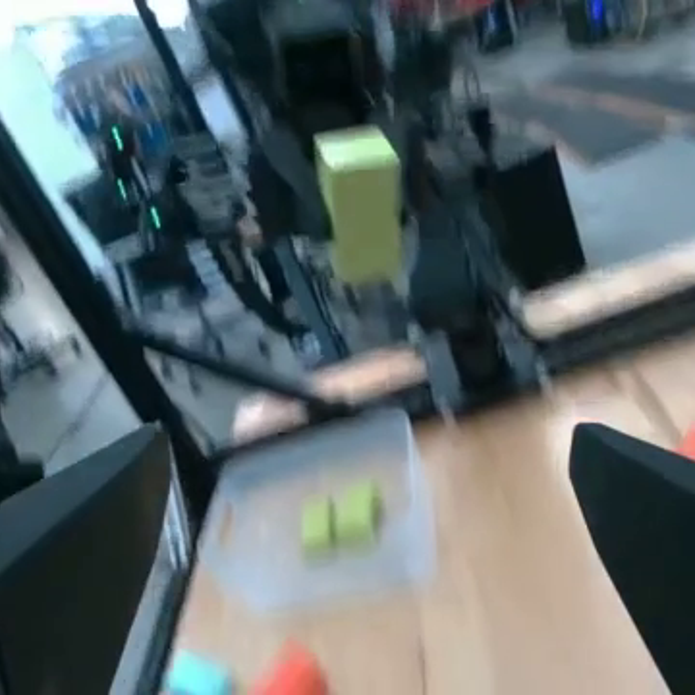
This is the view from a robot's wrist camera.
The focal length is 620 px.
[request] distance from camera to the small lime green rectangular block at pixel (356,514)? Give it in cm.
[reply] That's 56.0 centimeters.
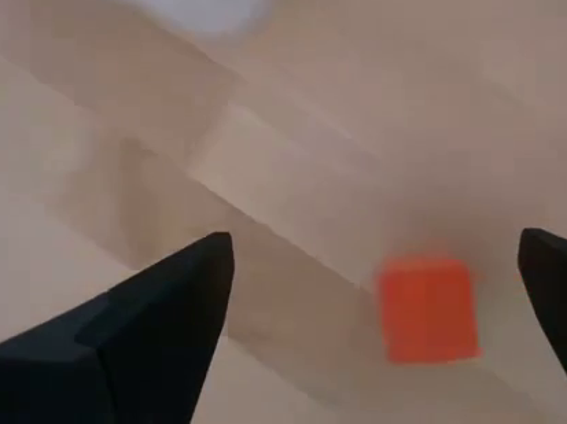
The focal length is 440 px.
[request] distance from camera to the red block? Give it in cm.
[reply] That's 16.3 centimeters.
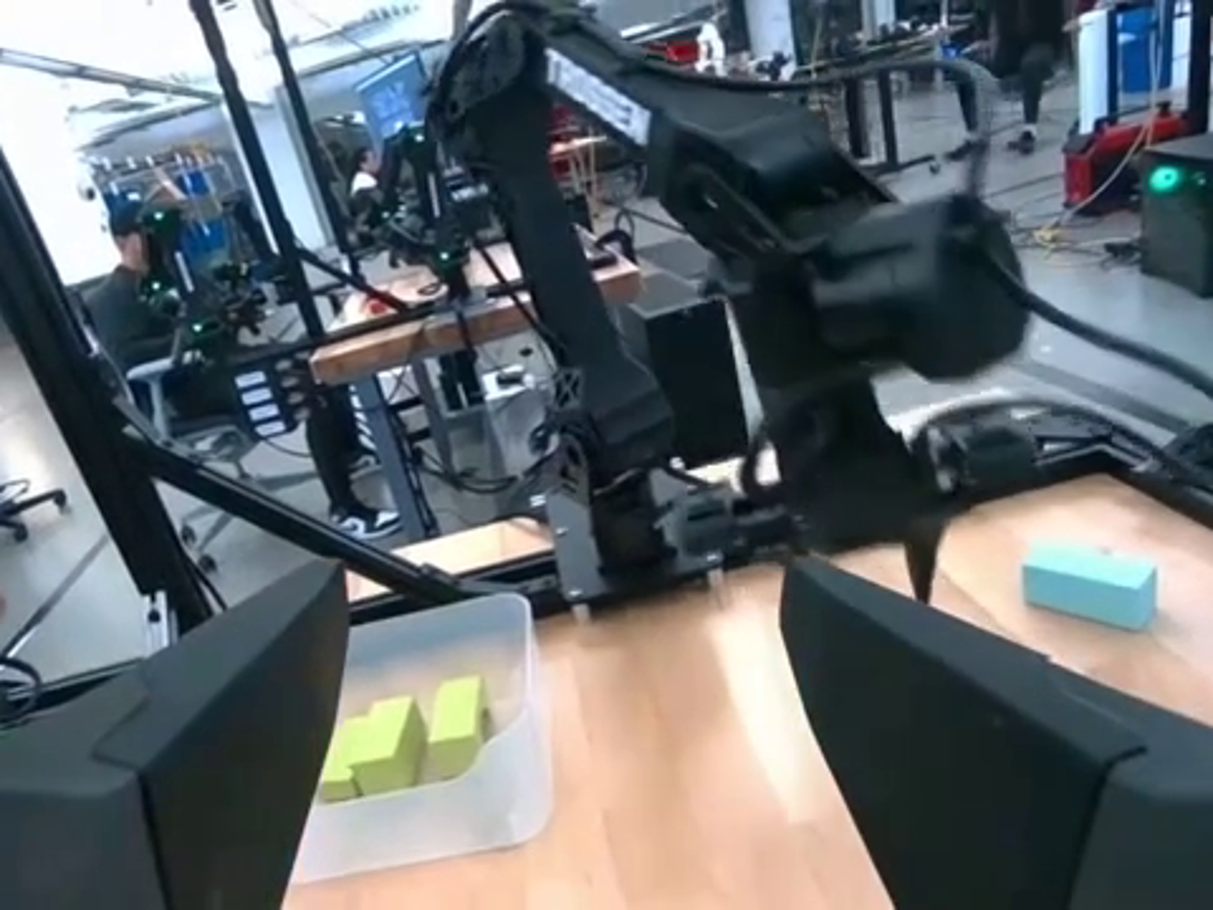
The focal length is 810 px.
[request] distance from camera to the small lime green rectangular block at pixel (390,741)? Give it in cm.
[reply] That's 49.8 centimeters.
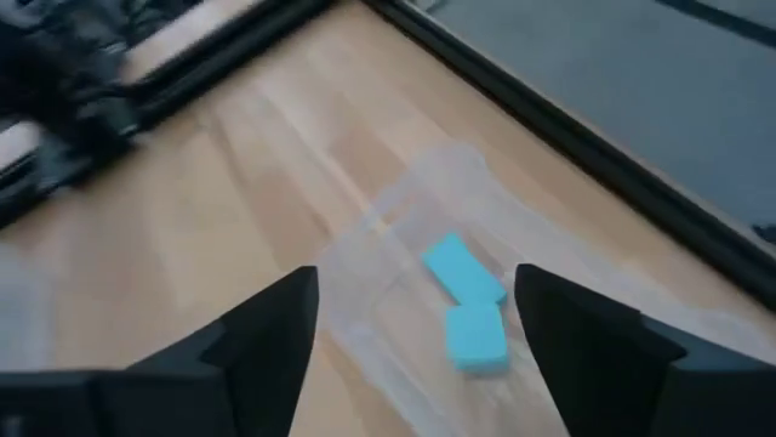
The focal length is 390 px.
[request] distance from camera to the block at pixel (473,285)? Give it in cm.
[reply] That's 26.6 centimeters.
